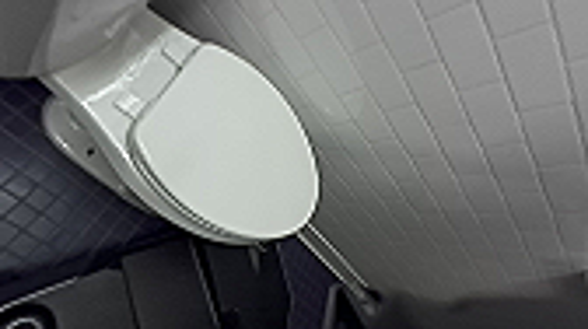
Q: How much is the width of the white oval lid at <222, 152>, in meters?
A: 0.414 m
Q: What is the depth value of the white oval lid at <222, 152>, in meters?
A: 0.617 m
